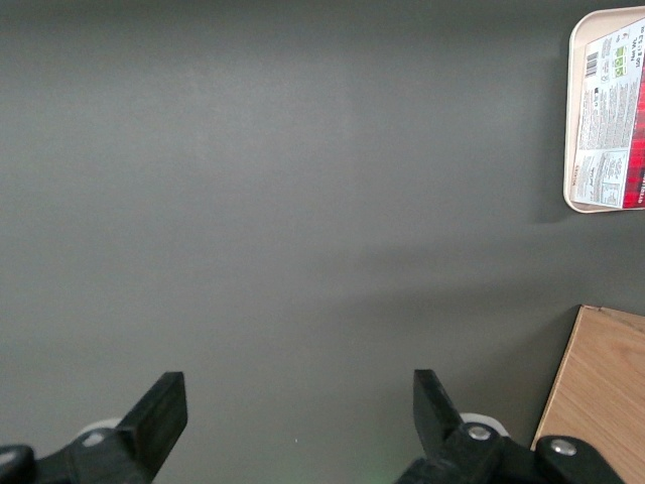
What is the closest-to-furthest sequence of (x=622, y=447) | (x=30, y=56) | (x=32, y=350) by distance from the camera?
(x=622, y=447), (x=30, y=56), (x=32, y=350)

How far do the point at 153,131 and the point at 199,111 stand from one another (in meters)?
0.071

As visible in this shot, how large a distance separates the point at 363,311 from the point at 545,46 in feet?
1.446

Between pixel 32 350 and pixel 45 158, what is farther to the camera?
pixel 32 350

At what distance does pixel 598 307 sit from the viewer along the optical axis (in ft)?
1.932

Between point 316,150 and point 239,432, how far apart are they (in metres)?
0.479

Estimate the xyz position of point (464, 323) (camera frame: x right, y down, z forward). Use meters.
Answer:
(0.216, 0.118, 0.607)

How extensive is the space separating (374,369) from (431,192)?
29.3cm

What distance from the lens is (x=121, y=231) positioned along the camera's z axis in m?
0.577

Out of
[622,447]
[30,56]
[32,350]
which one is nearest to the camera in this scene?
[622,447]

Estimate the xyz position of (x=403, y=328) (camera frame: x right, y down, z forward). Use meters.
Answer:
(0.122, 0.126, 0.611)

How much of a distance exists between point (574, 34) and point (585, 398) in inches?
19.50

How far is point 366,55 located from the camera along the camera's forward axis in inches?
20.47

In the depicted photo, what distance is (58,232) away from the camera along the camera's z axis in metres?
0.577

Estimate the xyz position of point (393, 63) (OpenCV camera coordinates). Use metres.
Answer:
(0.091, -0.247, 0.522)

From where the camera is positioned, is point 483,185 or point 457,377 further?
point 457,377

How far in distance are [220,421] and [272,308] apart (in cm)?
22.5

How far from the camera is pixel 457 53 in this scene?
518 millimetres

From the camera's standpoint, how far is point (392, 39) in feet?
1.689

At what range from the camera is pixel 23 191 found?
0.563 metres

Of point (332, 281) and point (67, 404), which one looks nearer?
point (332, 281)

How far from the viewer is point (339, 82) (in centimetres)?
52.9

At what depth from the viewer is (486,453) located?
0.088 m
